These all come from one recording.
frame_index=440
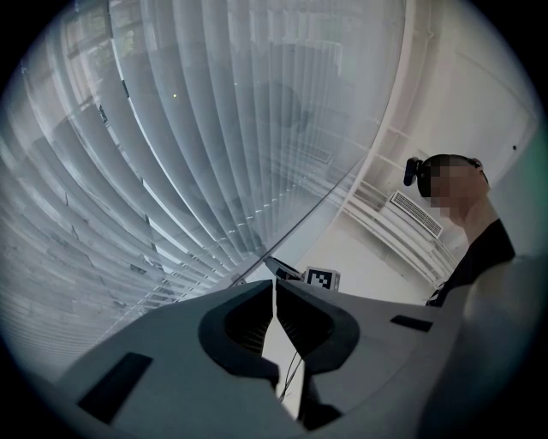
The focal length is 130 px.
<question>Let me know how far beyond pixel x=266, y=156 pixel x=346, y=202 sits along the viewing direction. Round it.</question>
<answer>130 cm</answer>
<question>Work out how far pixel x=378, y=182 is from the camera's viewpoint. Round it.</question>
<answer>159 cm</answer>
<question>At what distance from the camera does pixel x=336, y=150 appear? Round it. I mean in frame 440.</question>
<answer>32 cm</answer>
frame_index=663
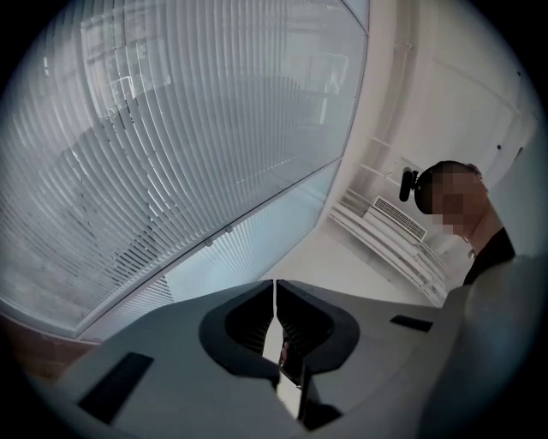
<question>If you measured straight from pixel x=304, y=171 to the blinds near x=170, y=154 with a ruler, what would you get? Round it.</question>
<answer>54 cm</answer>
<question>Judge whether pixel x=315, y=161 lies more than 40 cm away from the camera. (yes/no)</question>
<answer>Yes</answer>
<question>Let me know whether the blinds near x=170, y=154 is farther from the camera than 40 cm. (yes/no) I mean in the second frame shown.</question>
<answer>No</answer>
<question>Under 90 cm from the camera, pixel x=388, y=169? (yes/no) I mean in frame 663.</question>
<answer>No</answer>
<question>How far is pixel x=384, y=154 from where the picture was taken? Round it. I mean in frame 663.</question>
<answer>127 cm</answer>
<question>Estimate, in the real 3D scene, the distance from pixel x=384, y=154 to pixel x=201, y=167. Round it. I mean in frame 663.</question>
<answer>202 cm</answer>
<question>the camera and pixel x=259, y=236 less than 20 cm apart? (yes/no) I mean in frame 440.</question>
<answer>No</answer>
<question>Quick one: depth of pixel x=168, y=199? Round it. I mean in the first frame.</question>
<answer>10 cm</answer>
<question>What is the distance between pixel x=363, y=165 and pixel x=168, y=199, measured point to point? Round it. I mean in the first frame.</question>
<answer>123 cm</answer>
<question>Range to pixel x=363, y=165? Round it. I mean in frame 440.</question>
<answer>90 cm</answer>
